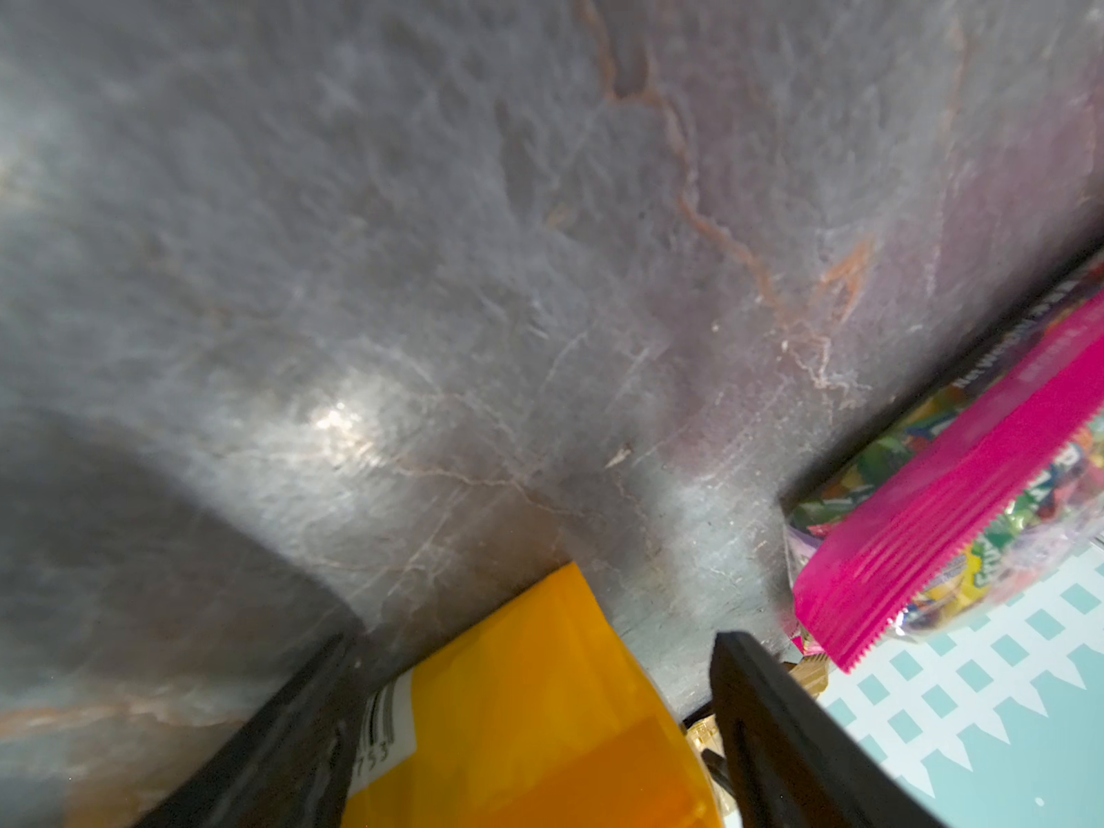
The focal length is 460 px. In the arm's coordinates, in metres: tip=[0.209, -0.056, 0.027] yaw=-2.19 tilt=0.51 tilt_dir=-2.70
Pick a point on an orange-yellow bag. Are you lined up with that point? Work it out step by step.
Orange-yellow bag: at (525, 731)
Going straight down, the gripper lands at: (530, 663)
Gap right in the picture ~ -0.005 m
Gap up in the picture ~ -0.003 m
Picture right, in the arm's axes = (cos(yaw), sin(yaw)) = (cos(-2.19), sin(-2.19)) = (-0.580, -0.814)
Picture up, in the arm's axes = (-sin(yaw), cos(yaw)) = (0.814, -0.580)
Move = gap right * picture right + gap up * picture up = -0.005 * (-0.580, -0.814) + (-0.003) * (0.814, -0.580) = (0.000, 0.006) m
New position = tip + move = (0.209, -0.056) + (0.000, 0.006) = (0.209, -0.050) m
Length of the move = sqrt(0.000**2 + 0.006**2) = 0.006 m
Lined up (within 0.02 m)? 0.006 < 0.02, so yes
